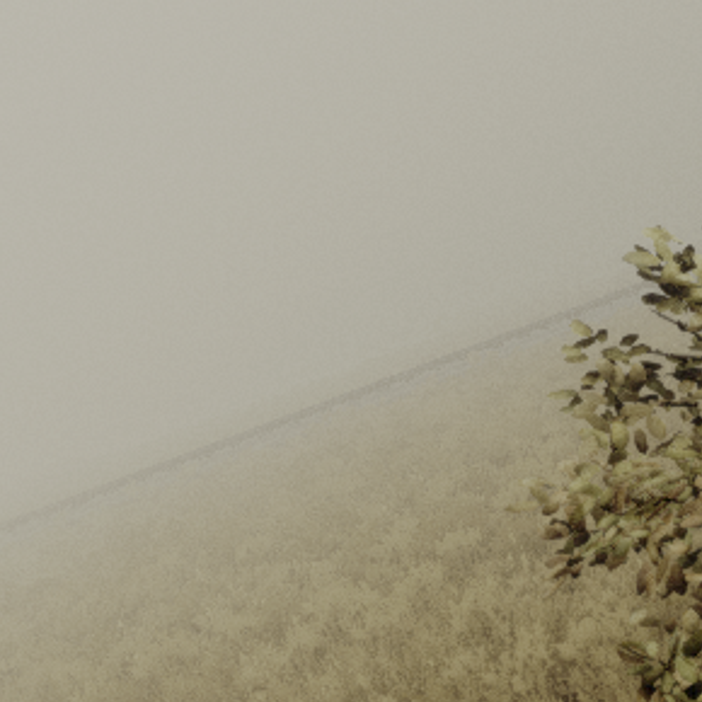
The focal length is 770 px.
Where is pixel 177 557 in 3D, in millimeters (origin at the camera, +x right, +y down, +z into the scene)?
(-2835, 3338, 13414)

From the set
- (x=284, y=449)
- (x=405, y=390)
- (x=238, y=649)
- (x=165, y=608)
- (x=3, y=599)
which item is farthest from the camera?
(x=405, y=390)

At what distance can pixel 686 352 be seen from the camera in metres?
15.6

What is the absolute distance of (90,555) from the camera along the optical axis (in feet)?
54.7

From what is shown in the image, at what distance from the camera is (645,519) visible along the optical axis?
2922mm

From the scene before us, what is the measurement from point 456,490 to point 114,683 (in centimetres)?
517

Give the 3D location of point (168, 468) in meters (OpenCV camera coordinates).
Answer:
(-6.16, 3.83, 27.19)

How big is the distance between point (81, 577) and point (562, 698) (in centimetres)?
1292

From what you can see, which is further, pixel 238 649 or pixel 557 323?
pixel 557 323

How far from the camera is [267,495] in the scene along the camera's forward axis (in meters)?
16.3

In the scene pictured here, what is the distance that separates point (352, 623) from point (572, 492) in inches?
207

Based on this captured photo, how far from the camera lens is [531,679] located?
5.71m

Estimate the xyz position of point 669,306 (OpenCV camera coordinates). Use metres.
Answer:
(1.45, -0.21, 3.46)

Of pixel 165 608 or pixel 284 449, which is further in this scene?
pixel 284 449

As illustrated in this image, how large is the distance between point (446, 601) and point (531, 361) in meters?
15.8

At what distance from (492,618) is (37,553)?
1791cm

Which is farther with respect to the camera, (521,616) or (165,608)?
(165,608)

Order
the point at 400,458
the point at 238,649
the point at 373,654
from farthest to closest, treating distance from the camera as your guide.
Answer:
the point at 400,458, the point at 238,649, the point at 373,654

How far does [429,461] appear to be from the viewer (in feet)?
45.4

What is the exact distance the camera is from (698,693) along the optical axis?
255cm

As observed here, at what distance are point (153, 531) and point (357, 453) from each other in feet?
14.6

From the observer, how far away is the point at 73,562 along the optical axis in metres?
18.0
